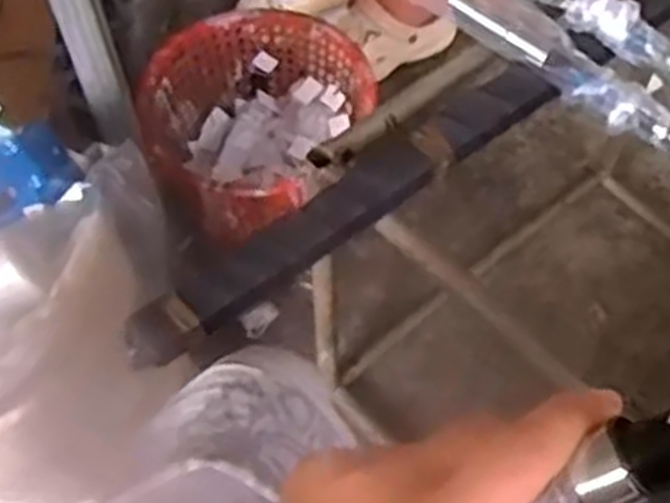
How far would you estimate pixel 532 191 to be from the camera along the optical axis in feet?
4.626

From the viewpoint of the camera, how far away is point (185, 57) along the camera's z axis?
1.245 meters

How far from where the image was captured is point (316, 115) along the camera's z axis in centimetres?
126.5

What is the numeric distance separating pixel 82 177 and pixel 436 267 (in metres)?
0.364

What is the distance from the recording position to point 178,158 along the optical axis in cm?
131.1

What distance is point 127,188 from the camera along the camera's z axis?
0.983 metres

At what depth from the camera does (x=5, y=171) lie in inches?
34.11

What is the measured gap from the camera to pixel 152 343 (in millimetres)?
734

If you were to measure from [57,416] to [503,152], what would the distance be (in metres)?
0.788

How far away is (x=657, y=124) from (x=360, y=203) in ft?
0.819

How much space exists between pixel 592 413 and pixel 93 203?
0.710 metres

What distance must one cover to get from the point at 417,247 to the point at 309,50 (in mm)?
547

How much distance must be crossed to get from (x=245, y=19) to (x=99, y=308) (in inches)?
19.32

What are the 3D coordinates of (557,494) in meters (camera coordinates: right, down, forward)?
(0.064, 0.070, 0.274)

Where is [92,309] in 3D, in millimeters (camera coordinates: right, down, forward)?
(-223, 55, 909)

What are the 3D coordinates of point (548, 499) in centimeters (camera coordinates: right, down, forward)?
(6.1, 7.1, 27.4)

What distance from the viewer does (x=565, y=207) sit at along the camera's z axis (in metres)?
1.402

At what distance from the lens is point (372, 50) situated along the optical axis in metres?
1.485
